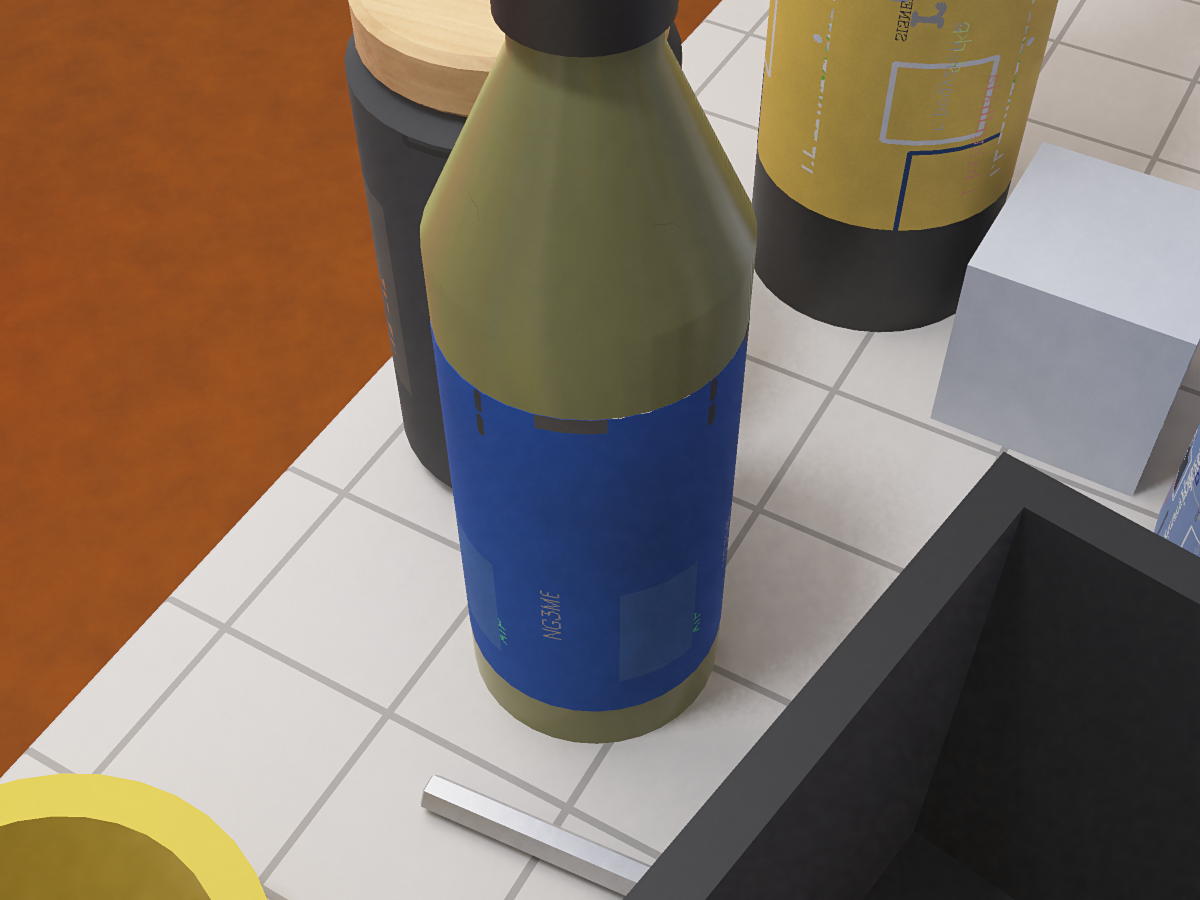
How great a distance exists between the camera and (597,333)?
245mm

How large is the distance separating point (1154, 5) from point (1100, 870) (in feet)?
1.25

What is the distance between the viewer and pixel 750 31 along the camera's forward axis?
0.54m

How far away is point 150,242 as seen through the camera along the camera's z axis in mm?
1798

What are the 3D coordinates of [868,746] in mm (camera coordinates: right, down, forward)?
(43, 48, 235)

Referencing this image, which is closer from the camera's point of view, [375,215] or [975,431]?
[375,215]

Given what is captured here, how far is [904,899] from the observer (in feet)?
1.04

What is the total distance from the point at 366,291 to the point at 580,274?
1.53 m

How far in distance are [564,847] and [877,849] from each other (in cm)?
6.9

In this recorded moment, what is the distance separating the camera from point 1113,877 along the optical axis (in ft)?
0.94

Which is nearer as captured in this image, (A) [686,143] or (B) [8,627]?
(A) [686,143]

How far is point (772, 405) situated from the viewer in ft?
1.38

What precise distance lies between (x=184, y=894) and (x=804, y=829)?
14.2 cm

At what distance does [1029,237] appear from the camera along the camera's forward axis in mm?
378

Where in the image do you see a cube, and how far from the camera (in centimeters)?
(1077, 318), 36.5 centimeters

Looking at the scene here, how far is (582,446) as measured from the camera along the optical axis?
0.27 metres

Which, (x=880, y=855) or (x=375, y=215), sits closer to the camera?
(x=880, y=855)

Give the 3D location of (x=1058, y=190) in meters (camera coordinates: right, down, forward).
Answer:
(0.123, -0.070, 0.390)
